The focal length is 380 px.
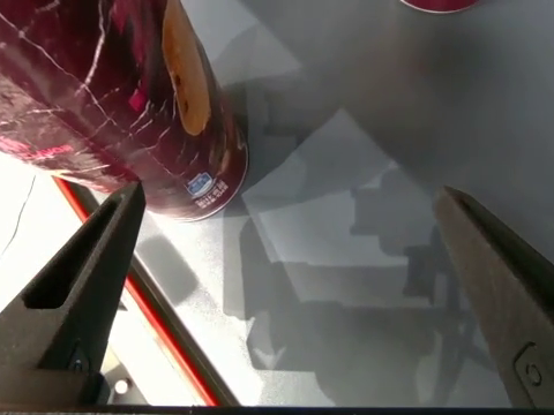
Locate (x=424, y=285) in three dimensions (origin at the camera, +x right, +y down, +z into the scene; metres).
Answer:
(0.077, 0.041, 0.201)

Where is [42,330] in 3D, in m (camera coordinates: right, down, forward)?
(-0.044, 0.023, 0.069)

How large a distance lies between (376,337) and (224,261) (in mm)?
89

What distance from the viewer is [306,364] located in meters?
0.19

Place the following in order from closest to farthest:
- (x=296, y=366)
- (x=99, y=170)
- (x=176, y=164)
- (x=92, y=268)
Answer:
1. (x=92, y=268)
2. (x=99, y=170)
3. (x=176, y=164)
4. (x=296, y=366)

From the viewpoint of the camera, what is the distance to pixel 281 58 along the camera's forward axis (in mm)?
235

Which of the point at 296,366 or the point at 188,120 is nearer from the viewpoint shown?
the point at 188,120

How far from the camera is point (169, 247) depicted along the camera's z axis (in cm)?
21.0

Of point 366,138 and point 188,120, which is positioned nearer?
point 188,120

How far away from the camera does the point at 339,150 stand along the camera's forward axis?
0.722 ft

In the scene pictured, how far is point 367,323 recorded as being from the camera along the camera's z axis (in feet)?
0.65

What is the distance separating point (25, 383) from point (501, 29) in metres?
0.28

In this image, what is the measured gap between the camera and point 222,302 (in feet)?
0.66

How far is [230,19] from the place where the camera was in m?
0.24

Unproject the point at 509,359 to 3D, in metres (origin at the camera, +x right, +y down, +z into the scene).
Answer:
(0.053, 0.035, 0.087)

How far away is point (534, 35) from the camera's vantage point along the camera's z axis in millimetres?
227

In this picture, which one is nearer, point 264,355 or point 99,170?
point 99,170

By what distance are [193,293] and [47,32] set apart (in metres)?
0.16

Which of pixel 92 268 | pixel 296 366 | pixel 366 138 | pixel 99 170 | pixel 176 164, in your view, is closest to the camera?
pixel 92 268

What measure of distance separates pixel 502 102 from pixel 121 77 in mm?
216

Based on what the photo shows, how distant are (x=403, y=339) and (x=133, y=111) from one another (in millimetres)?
169

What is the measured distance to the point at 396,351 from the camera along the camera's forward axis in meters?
0.19

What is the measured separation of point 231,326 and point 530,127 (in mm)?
201
